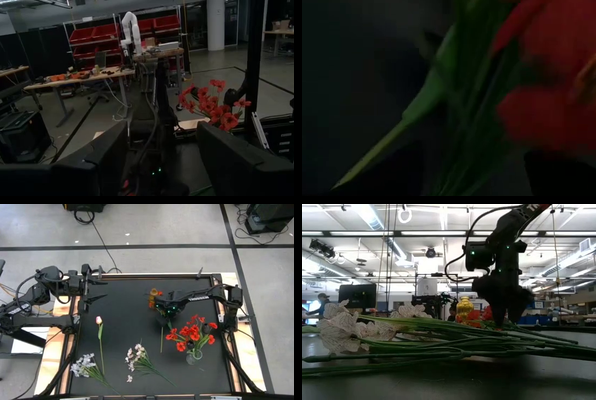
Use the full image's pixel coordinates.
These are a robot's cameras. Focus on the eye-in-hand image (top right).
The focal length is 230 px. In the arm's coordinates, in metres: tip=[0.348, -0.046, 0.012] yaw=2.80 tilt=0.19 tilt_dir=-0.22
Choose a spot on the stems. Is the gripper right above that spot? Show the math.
Stems: at (453, 171)
Where the gripper would land: (477, 143)
Error right in the image: about -0.013 m
Error up in the image: about -0.018 m
Image right, in the arm's axes = (cos(yaw), sin(yaw)) = (cos(2.80), sin(2.80)) = (-0.942, 0.335)
Image up, in the arm's axes = (-sin(yaw), cos(yaw)) = (-0.335, -0.942)
Move = error right * image right + error up * image up = -0.013 * (-0.942, 0.335) + (-0.018) * (-0.335, -0.942) = (0.018, 0.013) m
New position = tip + move = (0.348, -0.046) + (0.018, 0.013) = (0.366, -0.033) m
Distance to move = sqrt(0.018^2 + 0.013^2) = 0.022 m
Lined up (within 0.02 m)? 0.022 >= 0.02, so no
